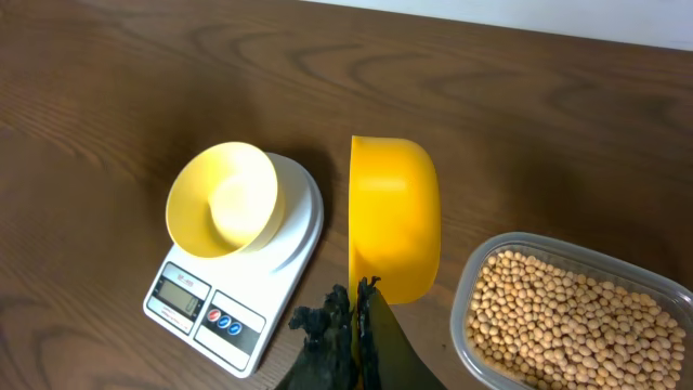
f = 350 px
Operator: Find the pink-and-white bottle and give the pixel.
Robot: I can't find the pink-and-white bottle in this picture.
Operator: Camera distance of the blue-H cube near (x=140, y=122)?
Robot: I don't see the blue-H cube anywhere in the frame.
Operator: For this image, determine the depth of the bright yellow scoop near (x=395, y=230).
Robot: 0.111 metres
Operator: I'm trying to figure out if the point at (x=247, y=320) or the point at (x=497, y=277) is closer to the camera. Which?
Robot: the point at (x=497, y=277)
